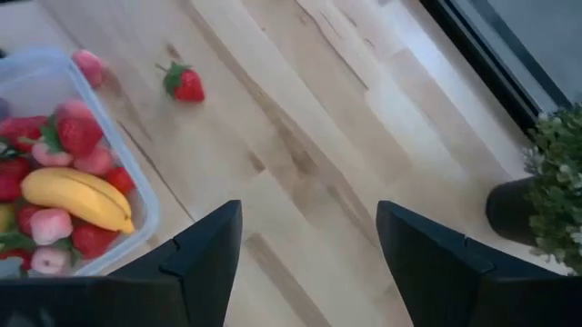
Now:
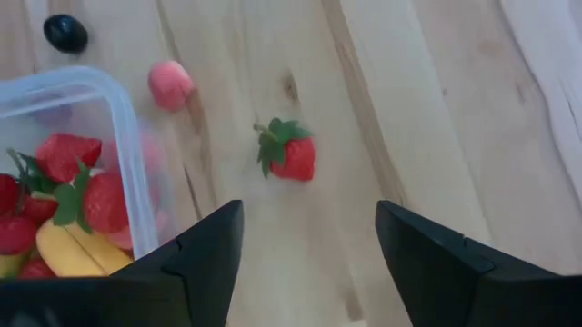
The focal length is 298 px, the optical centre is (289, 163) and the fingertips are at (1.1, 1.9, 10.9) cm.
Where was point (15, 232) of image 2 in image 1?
[6, 186]
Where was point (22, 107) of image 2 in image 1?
out of view
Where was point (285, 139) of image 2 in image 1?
[179, 72]
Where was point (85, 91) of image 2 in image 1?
[43, 63]
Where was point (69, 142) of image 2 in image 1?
[24, 119]
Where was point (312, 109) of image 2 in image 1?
[190, 56]
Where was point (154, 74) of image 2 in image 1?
[76, 58]
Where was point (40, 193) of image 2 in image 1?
[13, 158]
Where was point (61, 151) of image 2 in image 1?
[20, 126]
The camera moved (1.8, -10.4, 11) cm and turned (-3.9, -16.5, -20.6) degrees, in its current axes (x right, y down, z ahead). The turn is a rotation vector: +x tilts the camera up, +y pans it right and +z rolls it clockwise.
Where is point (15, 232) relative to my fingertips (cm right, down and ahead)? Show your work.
In image 1: (6, 186)
Lens distortion: small
With the camera's turn undone = (6, 186) rotated by (3.9, 16.5, 20.6) degrees = (145, 94)
Disparity in y = 94 - 232 = -138 px
Pixels from centre = 94 - 163 = -69 px
Depth = (focal length × move down - pixels from centre × move ahead) / disparity = (298 × (-10.4) - (-69) × 11) / (-138) = (-3099.2 - (-759)) / (-138) = -2340.2 / (-138) = 17.0 cm
Right of the camera ≈ -15.8 cm
Down from the camera ≈ 4.0 cm
Offset = (right, down, depth) - fingertips = (-15.8, 4.0, 17.0) - (1.1, 1.9, 10.9) = (-16.9, 2.1, 6.1) cm
Is that point where the fingertips would close? no
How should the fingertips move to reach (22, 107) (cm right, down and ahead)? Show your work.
In image 1: out of view, so can't triangulate
Depth by eye ≈ 14.6 cm
Right of the camera = (x - centre x) × depth / focal length = (22 - 289) × 14.6 / 298 = -13.1 cm
Down from the camera = (y - centre y) × depth / focal length = (107 - 163) × 14.6 / 298 = -2.7 cm
Offset = (right, down, depth) - fingertips = (-13.1, -2.7, 14.6) - (1.1, 1.9, 10.9) = (-14.2, -4.6, 3.7) cm
Is that point where the fingertips would close? no
